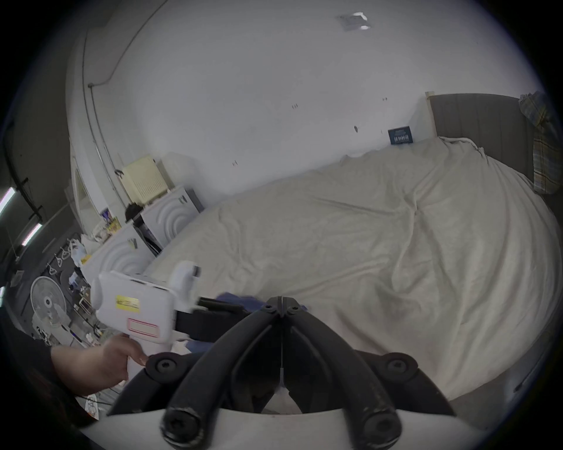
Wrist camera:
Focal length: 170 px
How far into the scene is pixel (250, 279), counting from the camera (cm)? A rough figure will do.
Around 43 cm.
How far into the scene is pixel (262, 213), counting from the camera (cm)? A rough figure will do.
Around 76 cm.
How far into the scene is pixel (217, 93), counting from the camera (cm)? A rough figure will do.
Around 99 cm.
